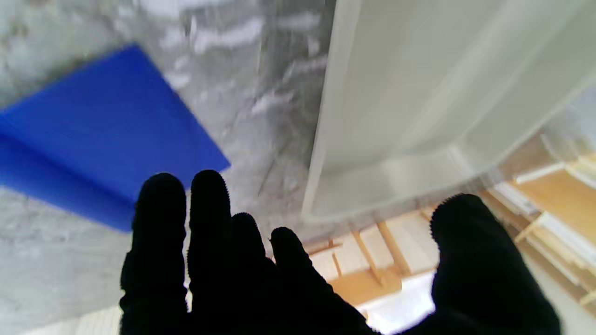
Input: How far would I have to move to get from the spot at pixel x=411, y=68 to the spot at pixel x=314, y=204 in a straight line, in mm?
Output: around 146 millimetres
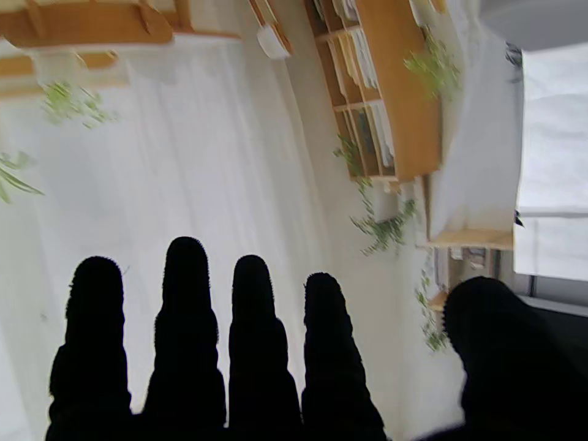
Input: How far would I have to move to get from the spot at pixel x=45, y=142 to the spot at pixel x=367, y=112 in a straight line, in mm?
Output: around 452 millimetres
